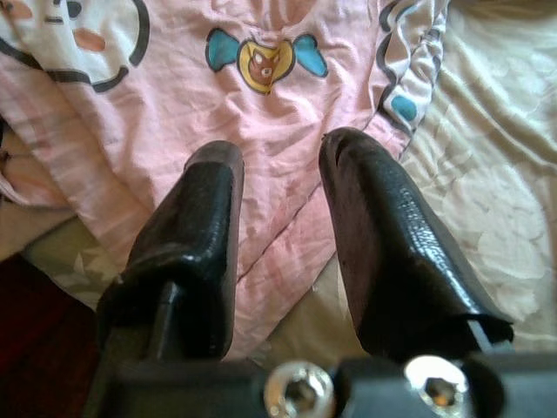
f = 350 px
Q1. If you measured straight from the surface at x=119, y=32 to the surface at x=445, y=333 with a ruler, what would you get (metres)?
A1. About 0.374 metres, straight-line.

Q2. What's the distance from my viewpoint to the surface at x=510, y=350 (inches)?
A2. It's roughly 2.7 inches from the lens.

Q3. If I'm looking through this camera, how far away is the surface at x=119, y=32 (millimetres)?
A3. 334 millimetres from the camera.

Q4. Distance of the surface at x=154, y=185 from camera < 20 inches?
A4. Yes

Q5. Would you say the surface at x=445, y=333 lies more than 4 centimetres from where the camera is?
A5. Yes

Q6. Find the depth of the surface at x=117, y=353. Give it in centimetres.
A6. It's 6.7 centimetres away.

